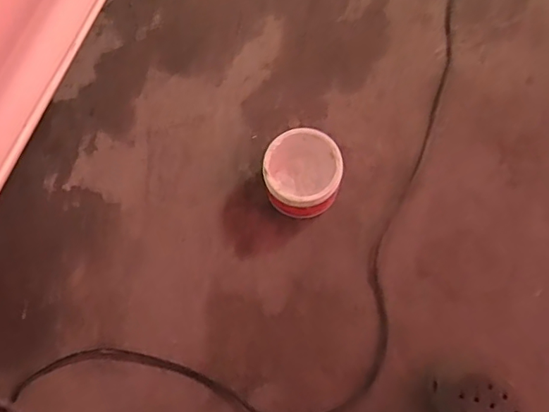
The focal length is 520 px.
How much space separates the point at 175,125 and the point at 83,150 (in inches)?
5.80

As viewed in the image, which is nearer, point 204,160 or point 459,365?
point 459,365

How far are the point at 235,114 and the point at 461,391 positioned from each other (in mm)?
491

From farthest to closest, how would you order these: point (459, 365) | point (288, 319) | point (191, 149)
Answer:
point (191, 149) > point (288, 319) > point (459, 365)

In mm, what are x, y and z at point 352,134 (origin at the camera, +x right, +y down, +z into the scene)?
(117, -107, 787)

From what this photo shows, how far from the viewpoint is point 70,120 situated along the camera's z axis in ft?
2.65

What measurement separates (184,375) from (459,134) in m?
0.52

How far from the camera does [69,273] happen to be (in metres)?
0.75

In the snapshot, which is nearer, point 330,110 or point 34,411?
point 34,411

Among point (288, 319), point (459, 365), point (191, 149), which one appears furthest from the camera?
point (191, 149)

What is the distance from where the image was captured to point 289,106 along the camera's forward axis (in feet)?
2.63

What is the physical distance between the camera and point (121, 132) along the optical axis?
0.80 meters

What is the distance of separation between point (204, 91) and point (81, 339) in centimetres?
41.0

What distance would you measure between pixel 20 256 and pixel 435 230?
1.952 feet

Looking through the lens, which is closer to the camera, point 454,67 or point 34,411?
point 34,411

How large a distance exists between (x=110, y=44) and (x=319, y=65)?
1.111 ft

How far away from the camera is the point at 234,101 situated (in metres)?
0.81

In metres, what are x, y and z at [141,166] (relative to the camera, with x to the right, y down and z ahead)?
(-0.202, -0.059, 0.785)

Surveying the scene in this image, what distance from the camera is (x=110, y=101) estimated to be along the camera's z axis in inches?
32.01

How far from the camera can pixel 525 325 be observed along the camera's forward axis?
698 mm

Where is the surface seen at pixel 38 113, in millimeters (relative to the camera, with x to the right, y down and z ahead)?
(-229, -90, 497)

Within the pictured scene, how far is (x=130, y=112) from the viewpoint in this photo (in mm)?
808

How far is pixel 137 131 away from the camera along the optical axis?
2.621ft
